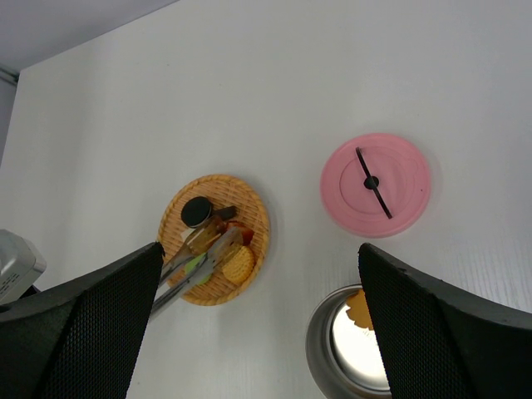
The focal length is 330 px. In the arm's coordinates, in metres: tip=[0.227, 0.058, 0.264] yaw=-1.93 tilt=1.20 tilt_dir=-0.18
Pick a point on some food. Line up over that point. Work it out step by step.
Food: at (359, 312)
Where the gripper would land: (352, 277)
Offset right in the image ≈ 0.008 m
Offset up in the image ≈ -0.036 m
Image right, in the arm's axes = (cos(yaw), sin(yaw)) = (cos(-1.93), sin(-1.93)) = (-0.352, -0.936)
Image up, in the arm's axes = (-sin(yaw), cos(yaw)) = (0.936, -0.352)
Move = offset right × image right + offset up × image up = 0.008 × (-0.352, -0.936) + (-0.036) × (0.936, -0.352) = (-0.037, 0.005) m
Goal = tip + move = (0.227, 0.058) + (-0.037, 0.005) = (0.190, 0.063) m
Distance to move = √((-0.037)² + 0.005²) = 0.037 m
Already lined up (within 0.02 m)? 0.037 ≥ 0.02, so no
